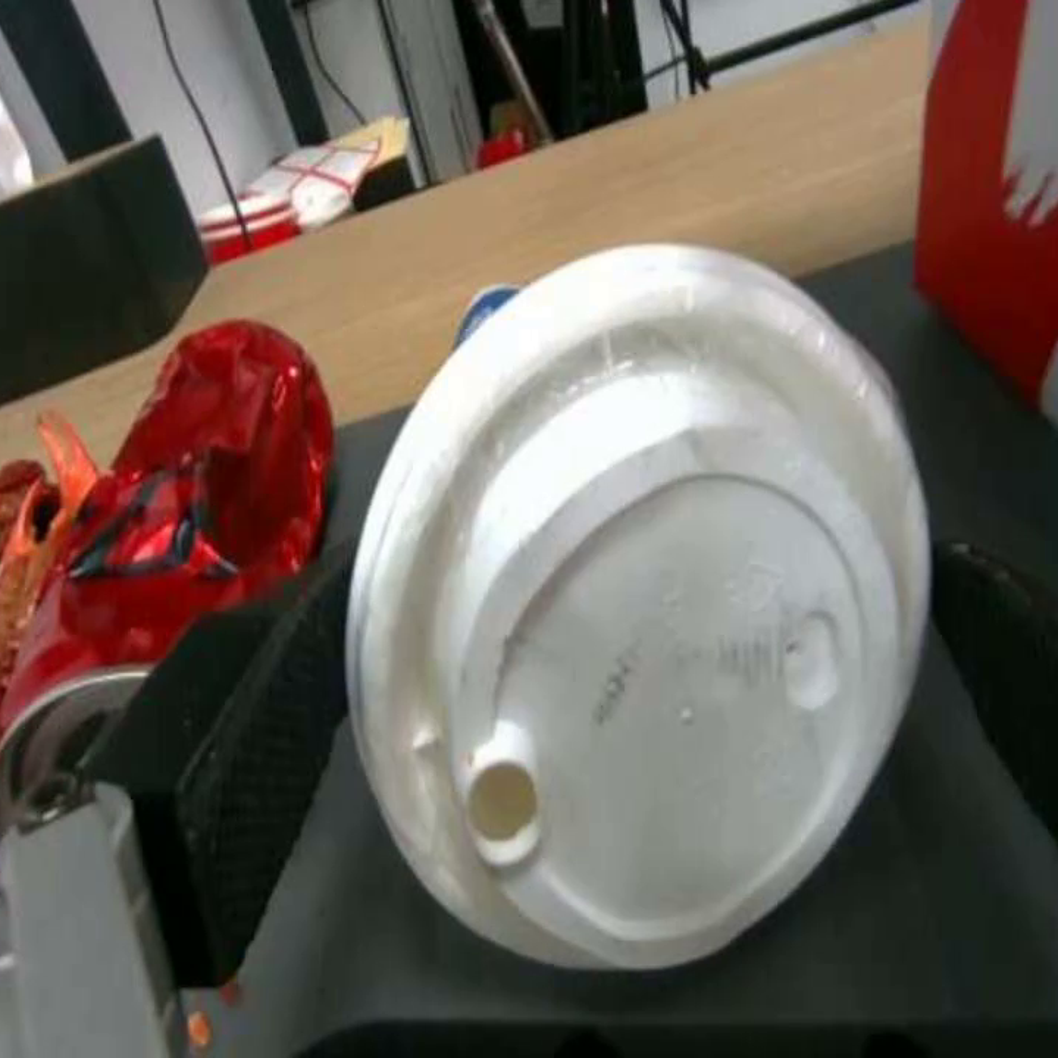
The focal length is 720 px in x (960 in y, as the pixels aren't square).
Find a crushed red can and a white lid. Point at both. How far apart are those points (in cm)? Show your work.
Crushed red can: pixel (204, 512), depth ≈ 19.3 cm
White lid: pixel (641, 589), depth ≈ 9.7 cm
Gap in the image plane ≈ 11.3 cm
Depth gap = 19.3 - 9.7 = 9.6 cm
Straight-line distance = √(gap in the image plane² + depth gap²) = √(11.3² + 9.6²) = 14.8 cm
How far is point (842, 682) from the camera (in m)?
0.106
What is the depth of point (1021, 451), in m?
0.183
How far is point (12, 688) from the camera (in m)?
0.149
